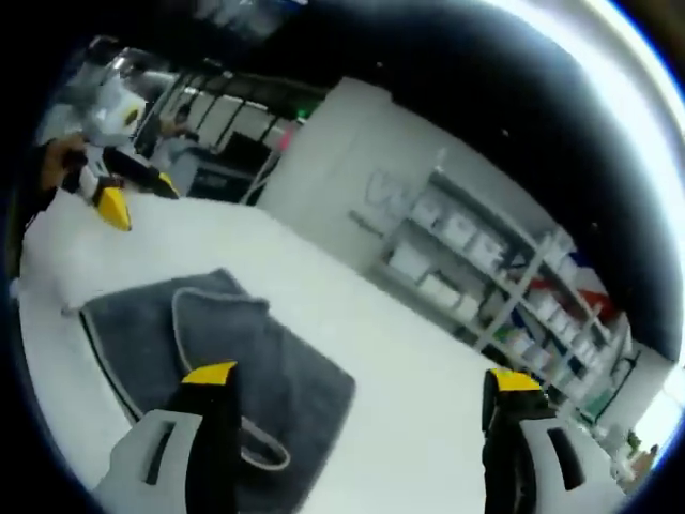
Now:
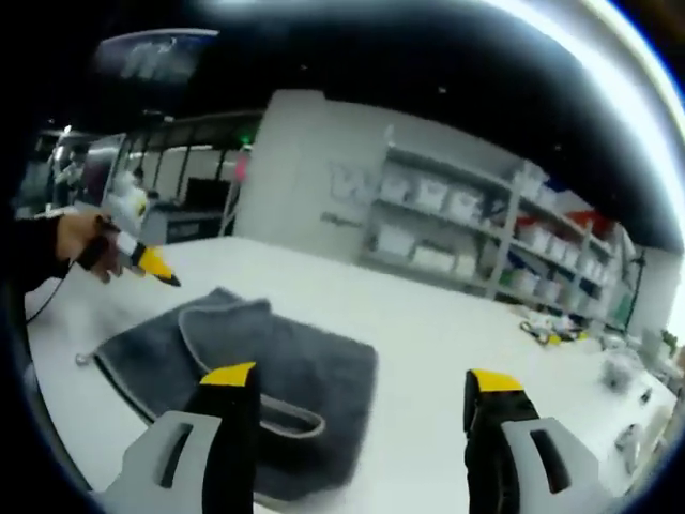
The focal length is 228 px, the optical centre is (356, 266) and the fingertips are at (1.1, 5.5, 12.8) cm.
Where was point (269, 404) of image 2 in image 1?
[242, 422]
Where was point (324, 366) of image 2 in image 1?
[302, 389]
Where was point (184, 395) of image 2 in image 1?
[163, 387]
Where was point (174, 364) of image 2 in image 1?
[157, 348]
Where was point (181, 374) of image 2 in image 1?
[162, 361]
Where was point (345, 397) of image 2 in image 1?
[312, 426]
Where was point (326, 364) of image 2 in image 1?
[305, 387]
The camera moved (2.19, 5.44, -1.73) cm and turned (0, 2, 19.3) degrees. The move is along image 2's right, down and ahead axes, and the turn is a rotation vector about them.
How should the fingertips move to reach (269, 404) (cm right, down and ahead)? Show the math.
Match in image 1: (242, 422)
Lens distortion: too large to triangulate
Estimated depth ≈ 20.2 cm
Right of the camera ≈ -9.5 cm
Down from the camera ≈ 15.0 cm
From the fingertips = (right, down, depth) − fingertips = (-9.5, 15.0, 20.2) − (1.1, 5.5, 12.8) = (-10.6, 9.5, 7.4) cm
Between the fingers? no
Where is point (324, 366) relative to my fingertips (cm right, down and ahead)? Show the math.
Match in image 1: (302, 389)
Lens distortion: too large to triangulate
Estimated depth ≈ 31.9 cm
Right of the camera ≈ -4.8 cm
Down from the camera ≈ 15.2 cm
From the fingertips = (right, down, depth) − fingertips = (-4.8, 15.2, 31.9) − (1.1, 5.5, 12.8) = (-5.9, 9.7, 19.1) cm
Between the fingers? no
